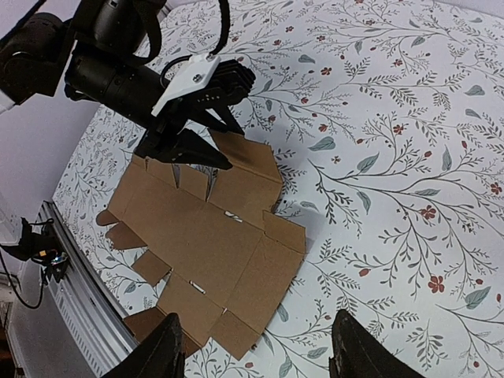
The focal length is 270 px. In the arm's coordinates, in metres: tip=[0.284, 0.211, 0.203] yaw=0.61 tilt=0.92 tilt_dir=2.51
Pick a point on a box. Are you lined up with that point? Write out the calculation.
Box: at (233, 267)
Going straight down, the gripper lands at: (328, 306)
Gap right in the image ≈ -0.112 m
Gap up in the image ≈ 0.053 m
Image right, in the arm's axes = (cos(yaw), sin(yaw)) = (cos(0.61), sin(0.61)) = (0.820, 0.573)
Image up, in the arm's axes = (-sin(yaw), cos(yaw)) = (-0.573, 0.820)
Move = gap right × image right + gap up × image up = -0.112 × (0.820, 0.573) + 0.053 × (-0.573, 0.820) = (-0.122, -0.021) m
Goal = tip + move = (0.284, 0.211) + (-0.122, -0.021) = (0.162, 0.190) m
Distance to move = √((-0.122)² + (-0.021)²) = 0.124 m
Lined up (within 0.02 m)? 0.124 ≥ 0.02, so no
